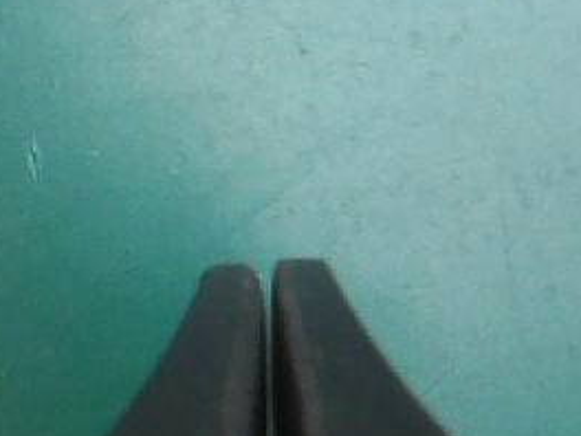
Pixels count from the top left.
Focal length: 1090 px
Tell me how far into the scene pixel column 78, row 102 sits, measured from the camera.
about 9.0 in

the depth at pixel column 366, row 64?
about 9.2 in

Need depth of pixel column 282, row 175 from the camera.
about 9.2 in

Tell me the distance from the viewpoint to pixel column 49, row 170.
about 9.0 in

